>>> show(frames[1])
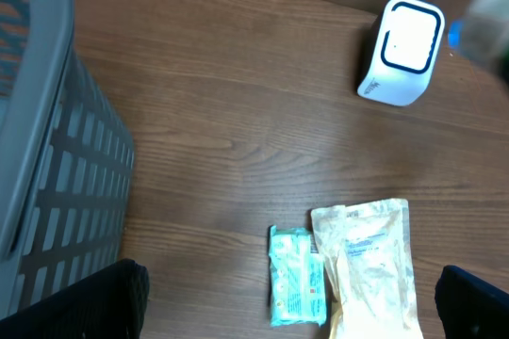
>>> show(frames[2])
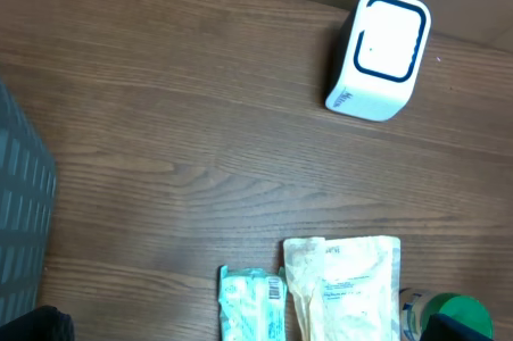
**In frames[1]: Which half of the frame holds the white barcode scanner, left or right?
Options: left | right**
right

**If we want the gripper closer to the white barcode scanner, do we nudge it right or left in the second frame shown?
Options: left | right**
right

